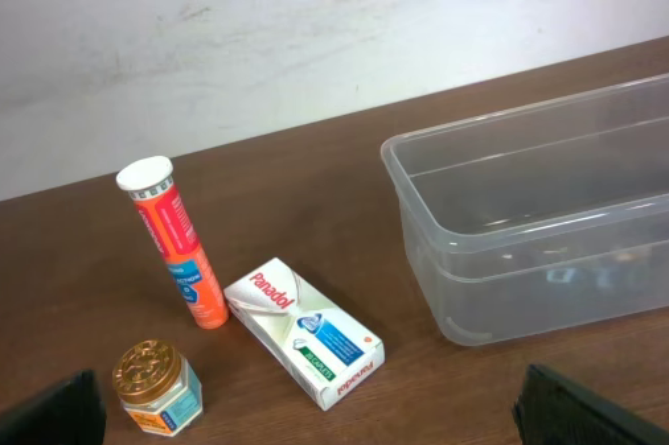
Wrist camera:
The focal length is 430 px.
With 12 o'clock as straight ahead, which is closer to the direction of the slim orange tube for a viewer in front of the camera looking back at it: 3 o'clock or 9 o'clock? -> 3 o'clock
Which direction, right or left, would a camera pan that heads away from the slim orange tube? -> right
